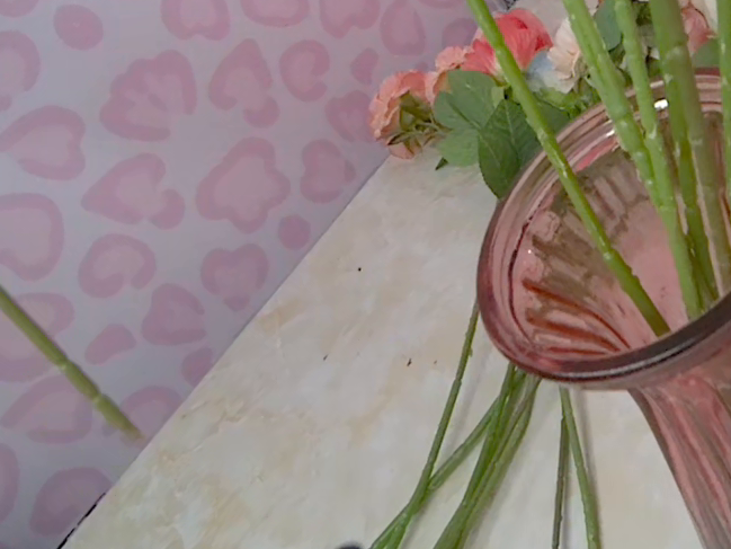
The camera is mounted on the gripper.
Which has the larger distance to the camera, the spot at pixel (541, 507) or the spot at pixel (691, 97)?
spot at pixel (541, 507)
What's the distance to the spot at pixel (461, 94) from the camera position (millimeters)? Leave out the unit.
627
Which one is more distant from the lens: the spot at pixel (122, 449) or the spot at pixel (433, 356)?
spot at pixel (122, 449)
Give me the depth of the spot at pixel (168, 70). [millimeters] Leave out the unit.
783
